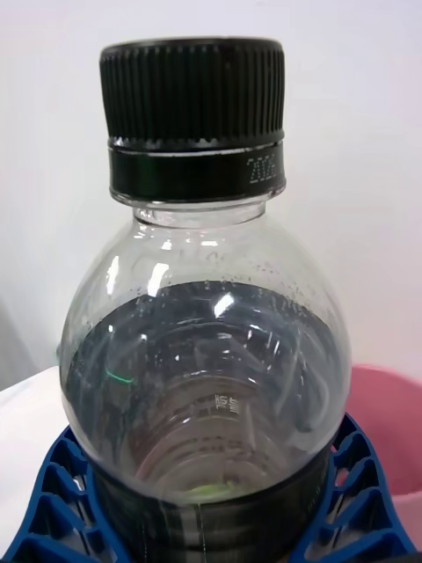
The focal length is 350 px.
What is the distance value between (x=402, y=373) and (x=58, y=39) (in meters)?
0.66

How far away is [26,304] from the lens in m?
0.99

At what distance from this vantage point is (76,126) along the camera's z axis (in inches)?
22.37

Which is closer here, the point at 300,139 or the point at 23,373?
the point at 300,139

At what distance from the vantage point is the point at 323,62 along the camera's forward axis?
0.30 metres

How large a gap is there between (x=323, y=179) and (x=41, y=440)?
2.224ft

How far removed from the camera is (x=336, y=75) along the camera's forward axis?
0.30 metres

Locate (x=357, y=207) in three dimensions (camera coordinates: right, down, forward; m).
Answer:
(0.140, -0.072, 0.321)

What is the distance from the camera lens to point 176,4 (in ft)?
1.27

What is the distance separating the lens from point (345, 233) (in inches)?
13.15

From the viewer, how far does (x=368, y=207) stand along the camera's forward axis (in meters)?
0.31

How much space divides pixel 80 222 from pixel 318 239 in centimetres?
46.8

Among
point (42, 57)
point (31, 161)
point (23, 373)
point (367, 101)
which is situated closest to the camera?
point (367, 101)

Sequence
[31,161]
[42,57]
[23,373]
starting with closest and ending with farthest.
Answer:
[42,57] < [31,161] < [23,373]

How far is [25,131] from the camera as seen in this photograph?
2.214ft

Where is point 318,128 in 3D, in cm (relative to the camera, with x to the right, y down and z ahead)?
(10.5, -14.7, 32.4)

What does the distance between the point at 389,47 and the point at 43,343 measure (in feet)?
3.38

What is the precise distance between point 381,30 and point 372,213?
14.5 cm

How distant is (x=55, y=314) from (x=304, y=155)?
2.464 feet

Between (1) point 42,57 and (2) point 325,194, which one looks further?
(1) point 42,57

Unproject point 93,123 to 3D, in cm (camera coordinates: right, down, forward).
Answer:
(-17.9, -25.2, 53.9)

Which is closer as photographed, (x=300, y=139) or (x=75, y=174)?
(x=300, y=139)

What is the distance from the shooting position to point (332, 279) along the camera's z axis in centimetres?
35.6
